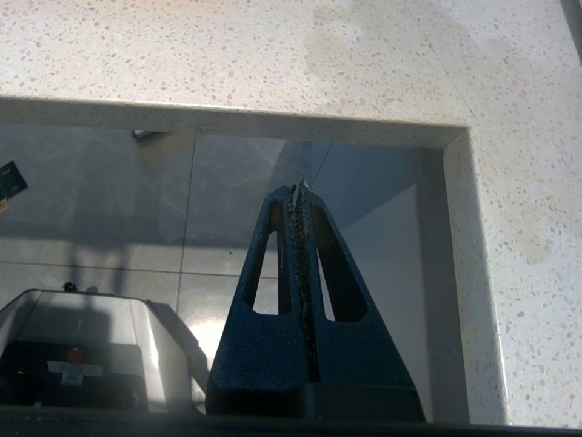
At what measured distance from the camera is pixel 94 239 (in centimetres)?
104.9

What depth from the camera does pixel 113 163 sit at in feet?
3.701

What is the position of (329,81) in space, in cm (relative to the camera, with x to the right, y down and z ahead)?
(2.7, -10.1, 28.7)

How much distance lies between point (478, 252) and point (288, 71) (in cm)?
18.3

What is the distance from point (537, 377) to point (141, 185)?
42.29 inches

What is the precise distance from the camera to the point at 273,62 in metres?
0.284

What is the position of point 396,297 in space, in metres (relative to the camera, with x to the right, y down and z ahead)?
(0.116, 0.088, 0.443)

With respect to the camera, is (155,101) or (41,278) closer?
(155,101)

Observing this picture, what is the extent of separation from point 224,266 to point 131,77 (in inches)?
33.26

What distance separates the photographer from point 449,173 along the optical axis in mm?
316

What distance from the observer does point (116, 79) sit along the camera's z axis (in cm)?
26.3

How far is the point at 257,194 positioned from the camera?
3.778ft

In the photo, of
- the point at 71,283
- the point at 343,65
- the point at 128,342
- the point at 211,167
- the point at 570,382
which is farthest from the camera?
the point at 211,167

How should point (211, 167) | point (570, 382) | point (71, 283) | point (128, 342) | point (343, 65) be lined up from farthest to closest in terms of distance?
point (211, 167)
point (71, 283)
point (128, 342)
point (343, 65)
point (570, 382)

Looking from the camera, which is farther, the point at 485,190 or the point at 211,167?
the point at 211,167

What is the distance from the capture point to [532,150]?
29.4 centimetres

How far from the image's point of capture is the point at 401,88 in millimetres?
294

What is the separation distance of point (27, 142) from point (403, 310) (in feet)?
3.955

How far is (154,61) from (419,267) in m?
0.312

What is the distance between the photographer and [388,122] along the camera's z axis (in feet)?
0.945

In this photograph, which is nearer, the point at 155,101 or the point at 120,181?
the point at 155,101

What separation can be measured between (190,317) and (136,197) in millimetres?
384

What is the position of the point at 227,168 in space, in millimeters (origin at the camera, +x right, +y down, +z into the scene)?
(-197, -152, 1166)
